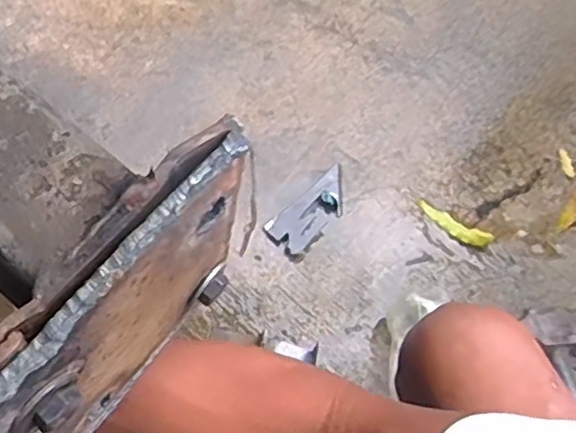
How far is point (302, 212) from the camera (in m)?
1.033
